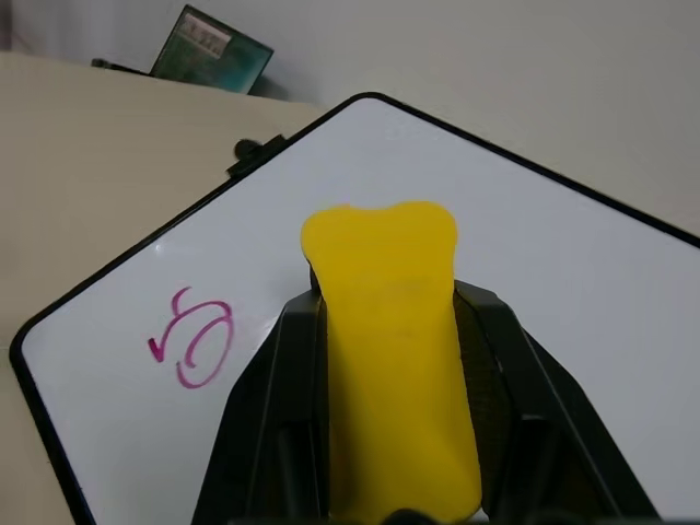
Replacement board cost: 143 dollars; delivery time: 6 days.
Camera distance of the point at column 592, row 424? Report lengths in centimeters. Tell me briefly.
6.2 centimeters, roughly.
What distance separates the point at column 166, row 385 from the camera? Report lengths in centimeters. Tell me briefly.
14.5 centimeters or so.
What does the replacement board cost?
143 dollars
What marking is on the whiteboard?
A handwritten pink squiggle
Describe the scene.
A black gripper holds a yellow object with a wavy end above a whiteboard. The board lies at an angle on a beige surface, with a small green box in the background beside a pale wall.
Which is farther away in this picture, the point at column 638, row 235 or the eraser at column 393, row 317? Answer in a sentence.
The more distant is the point at column 638, row 235.
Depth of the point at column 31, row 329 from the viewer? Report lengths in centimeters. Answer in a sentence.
The depth is 16.5 centimeters.
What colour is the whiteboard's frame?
The whiteboard's frame is black.
